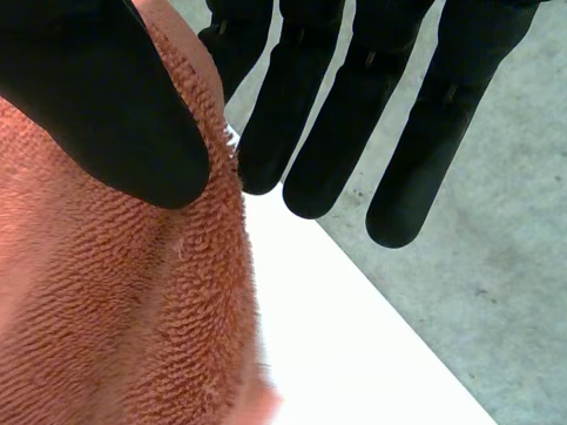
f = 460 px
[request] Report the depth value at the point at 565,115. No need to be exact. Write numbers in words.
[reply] fifty-four centimetres
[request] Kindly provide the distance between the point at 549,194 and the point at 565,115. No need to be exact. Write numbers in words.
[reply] nine centimetres
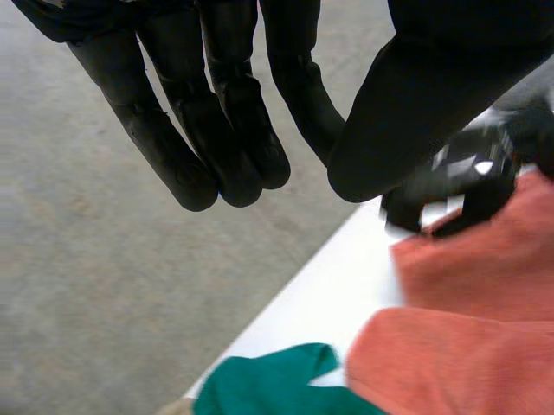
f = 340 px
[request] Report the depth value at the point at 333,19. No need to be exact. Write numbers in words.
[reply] eighty-three centimetres
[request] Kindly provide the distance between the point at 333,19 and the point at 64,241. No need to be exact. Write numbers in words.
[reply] seventy-eight centimetres
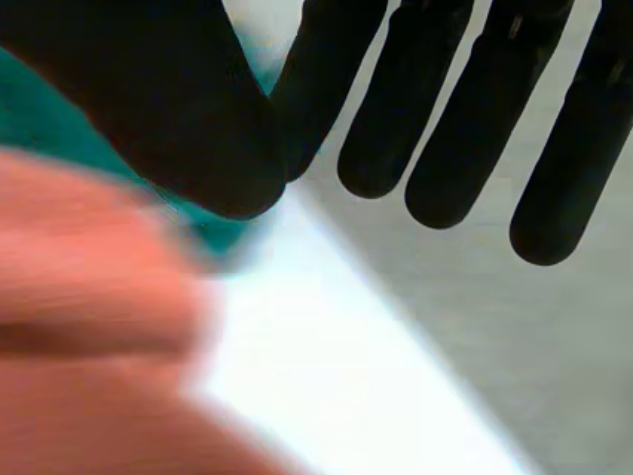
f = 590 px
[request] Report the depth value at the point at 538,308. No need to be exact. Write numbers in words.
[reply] fifty-one centimetres
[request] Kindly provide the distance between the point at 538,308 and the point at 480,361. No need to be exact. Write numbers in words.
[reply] seven centimetres
